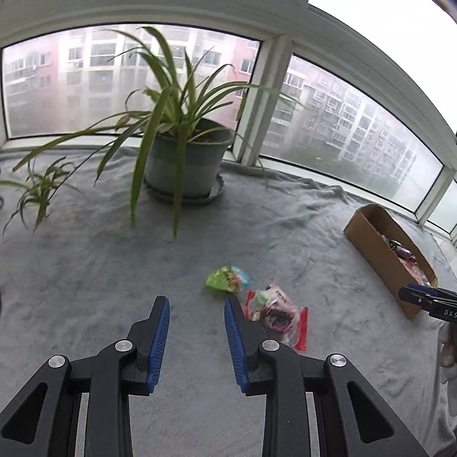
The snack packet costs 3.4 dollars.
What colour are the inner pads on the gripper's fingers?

Blue

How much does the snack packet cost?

The snack packet costs 3.4 dollars.

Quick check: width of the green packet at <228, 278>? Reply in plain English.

Around 4.7 centimeters across.

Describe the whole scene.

A black gripper with two fingers reaches over a surface covered in wrinkled grey cloth, where a couple of small colourful packets lie. A potted plant with long narrow leaves stands near the windows, and an open brown box with items inside sits to the right. Tall buildings can be seen outside under a pale sky.

